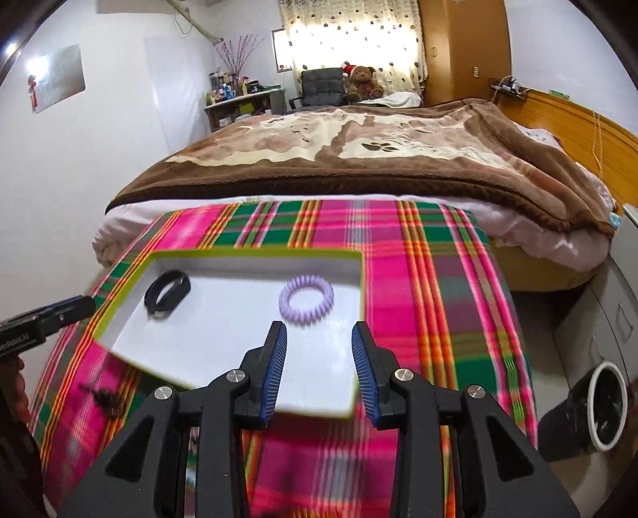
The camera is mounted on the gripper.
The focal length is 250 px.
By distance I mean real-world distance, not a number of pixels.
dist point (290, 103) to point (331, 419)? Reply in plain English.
The actual distance between point (290, 103) and point (331, 419) is close to 95.4 inches.
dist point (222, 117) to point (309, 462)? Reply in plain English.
The actual distance between point (222, 117) and point (309, 462) is close to 108.5 inches.
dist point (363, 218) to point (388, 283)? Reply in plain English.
The actual distance between point (363, 218) and point (388, 283) is close to 4.6 inches.
